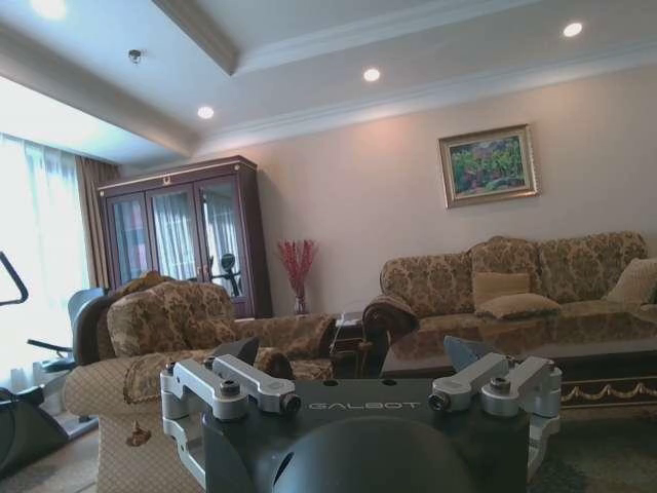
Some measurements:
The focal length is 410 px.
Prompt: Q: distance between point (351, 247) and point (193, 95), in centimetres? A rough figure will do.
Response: My estimate is 189 centimetres.

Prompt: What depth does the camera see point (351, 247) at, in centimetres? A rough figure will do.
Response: Maybe 384 centimetres.

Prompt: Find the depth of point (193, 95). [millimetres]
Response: The camera is 3298 millimetres from point (193, 95).

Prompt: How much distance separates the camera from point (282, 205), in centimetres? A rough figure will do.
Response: Roughly 399 centimetres.

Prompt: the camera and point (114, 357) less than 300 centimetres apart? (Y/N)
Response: Y

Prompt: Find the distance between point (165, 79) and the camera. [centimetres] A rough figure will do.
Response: Roughly 300 centimetres from the viewpoint.

